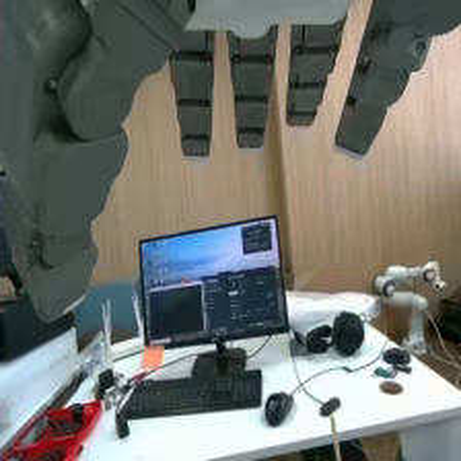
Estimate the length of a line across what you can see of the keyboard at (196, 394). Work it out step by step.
Physical span ~ 43.0 cm
Edges: (127, 401), (260, 388)
Apparent span = sqrt((260 - 127)**2 + (401 - 388)**2) = 134 px
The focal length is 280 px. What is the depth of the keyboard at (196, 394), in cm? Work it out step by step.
Distance = focal length * physical span / apparent span = 280 * 43.0 / 134 = 89.9 cm
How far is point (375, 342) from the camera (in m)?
1.024
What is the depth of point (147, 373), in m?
1.085
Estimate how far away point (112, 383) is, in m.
1.010
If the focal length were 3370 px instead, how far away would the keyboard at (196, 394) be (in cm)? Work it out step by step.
Distance = focal length * physical span / apparent span = 3370 * 43.0 / 134 = 1081.4 cm
